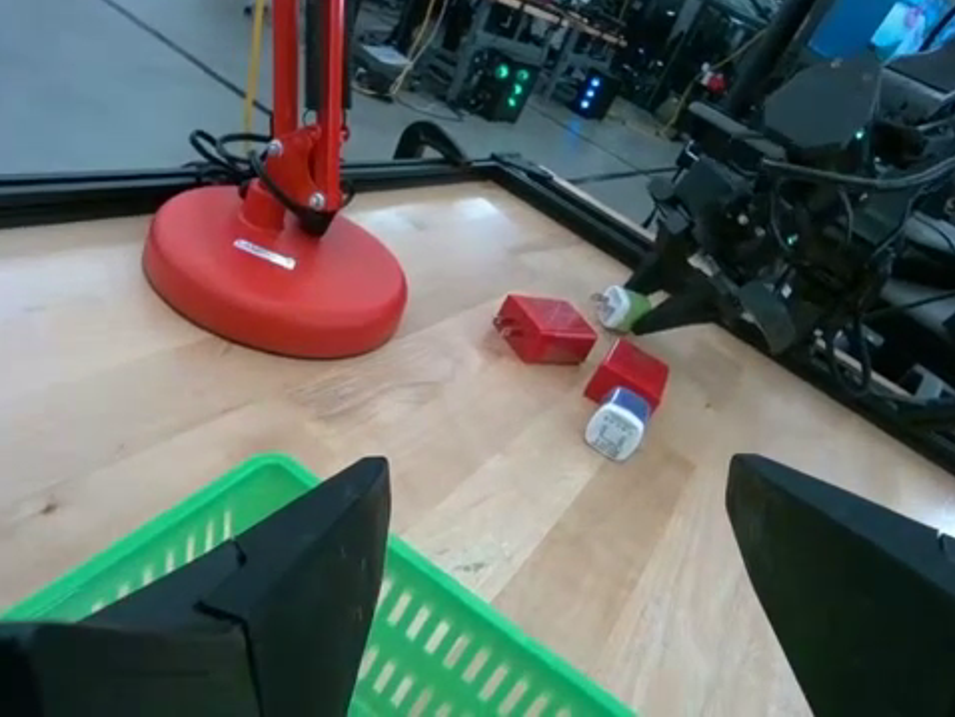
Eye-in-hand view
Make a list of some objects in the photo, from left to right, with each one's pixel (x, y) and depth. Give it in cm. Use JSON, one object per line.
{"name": "green plastic basket", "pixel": [434, 648], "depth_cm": 18.4}
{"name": "black computer tower", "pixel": [502, 86], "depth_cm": 486.3}
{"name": "small red box", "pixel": [538, 330], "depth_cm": 42.0}
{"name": "black computer tower", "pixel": [594, 96], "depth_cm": 588.6}
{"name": "small red box", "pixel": [628, 366], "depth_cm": 42.6}

